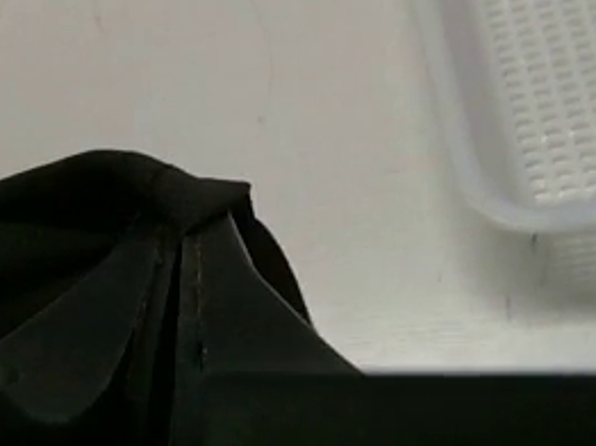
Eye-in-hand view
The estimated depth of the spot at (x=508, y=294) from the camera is 21.0 in.
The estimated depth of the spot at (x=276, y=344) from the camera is 3.4 in.
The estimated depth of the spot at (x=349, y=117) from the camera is 23.4 in.
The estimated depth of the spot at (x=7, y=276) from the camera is 6.7 in.
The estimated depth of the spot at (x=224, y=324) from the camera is 3.6 in.
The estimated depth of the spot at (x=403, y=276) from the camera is 21.6 in.
